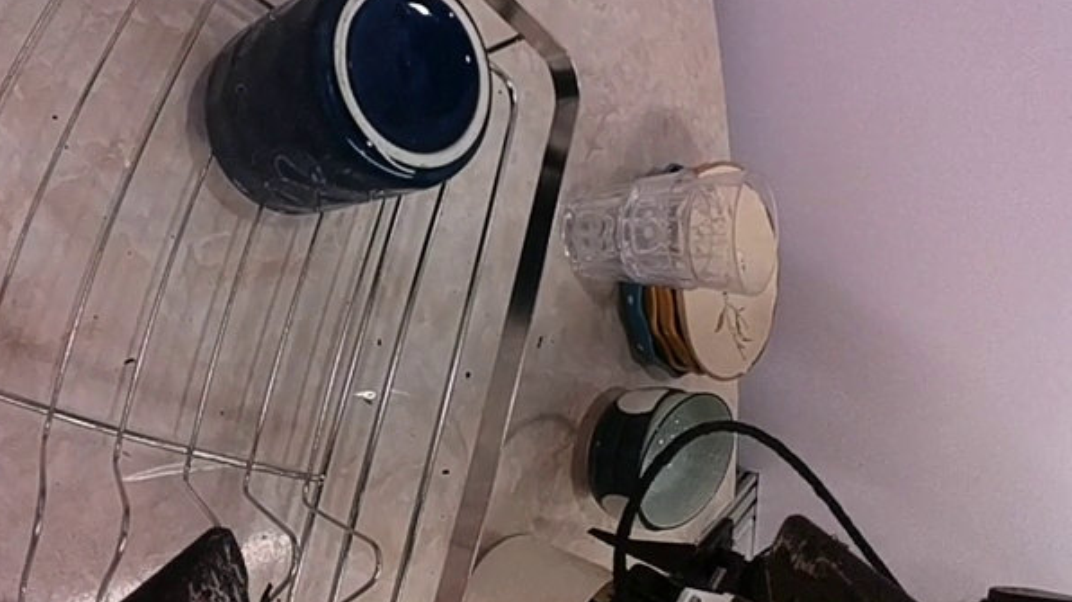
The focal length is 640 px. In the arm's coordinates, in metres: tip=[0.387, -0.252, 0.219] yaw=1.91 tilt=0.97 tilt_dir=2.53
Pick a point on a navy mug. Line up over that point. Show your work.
Navy mug: pixel (349, 96)
Spot straight below the gripper: (124, 394)
Error right in the image ≈ 0.039 m
Error up in the image ≈ 0.103 m
Image right, in the arm's axes = (cos(yaw), sin(yaw)) = (cos(1.91), sin(1.91)) = (-0.333, 0.943)
Image up, in the arm's axes = (-sin(yaw), cos(yaw)) = (-0.943, -0.333)
Move = error right × image right + error up × image up = 0.039 × (-0.333, 0.943) + 0.103 × (-0.943, -0.333) = (-0.110, 0.002) m
New position = tip + move = (0.387, -0.252) + (-0.110, 0.002) = (0.277, -0.250) m
Distance to move = √((-0.110)² + 0.002²) = 0.110 m
Lined up already (within 0.02 m)? 0.110 ≥ 0.02, so no
